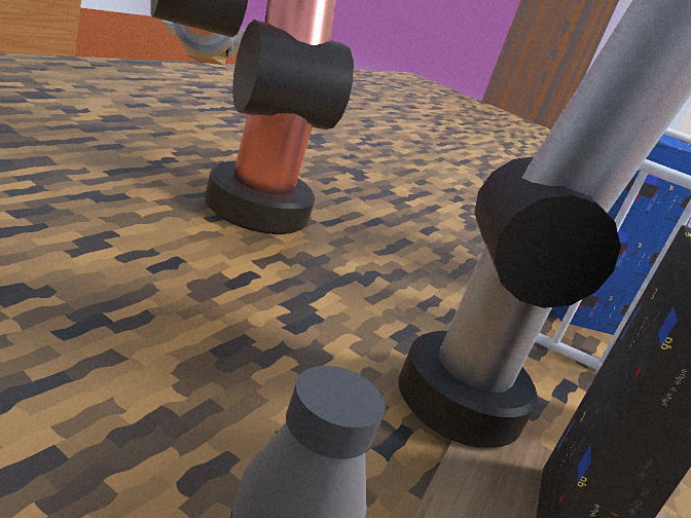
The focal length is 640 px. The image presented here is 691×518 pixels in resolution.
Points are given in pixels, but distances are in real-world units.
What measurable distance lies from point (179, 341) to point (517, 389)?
0.785 ft

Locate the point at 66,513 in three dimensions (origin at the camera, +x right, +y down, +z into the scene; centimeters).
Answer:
(-13.2, 12.0, 30.6)

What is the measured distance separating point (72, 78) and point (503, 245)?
75.7 cm

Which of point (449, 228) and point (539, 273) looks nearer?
point (539, 273)

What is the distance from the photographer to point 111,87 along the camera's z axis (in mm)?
928

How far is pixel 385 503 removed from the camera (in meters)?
0.37

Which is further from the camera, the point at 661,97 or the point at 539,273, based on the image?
the point at 539,273

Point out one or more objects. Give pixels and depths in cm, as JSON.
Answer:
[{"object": "box", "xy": [666, 381], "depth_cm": 30.2}]

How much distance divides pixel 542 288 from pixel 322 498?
0.763 feet

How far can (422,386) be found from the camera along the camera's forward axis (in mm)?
438

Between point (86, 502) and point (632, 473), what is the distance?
0.887 feet

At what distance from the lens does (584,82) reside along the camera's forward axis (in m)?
0.38

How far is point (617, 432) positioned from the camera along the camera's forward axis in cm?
31.8

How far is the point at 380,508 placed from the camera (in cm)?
36.7

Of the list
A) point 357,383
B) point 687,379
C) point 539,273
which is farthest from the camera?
point 539,273

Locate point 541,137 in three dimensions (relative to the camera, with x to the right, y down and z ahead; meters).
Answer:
(0.508, -0.316, 1.665)

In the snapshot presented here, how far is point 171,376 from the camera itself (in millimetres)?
414

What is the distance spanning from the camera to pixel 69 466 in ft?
1.08
